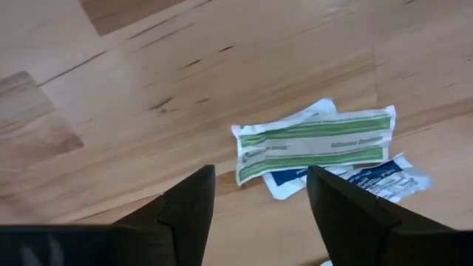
> Would rotating the camera to the left push the blue-marked packet at (x=369, y=179) further from the centre of view?
yes
> If grasping right here misses the blue-marked packet at (x=369, y=179), should the retry be further to the right or left in the camera view?
right
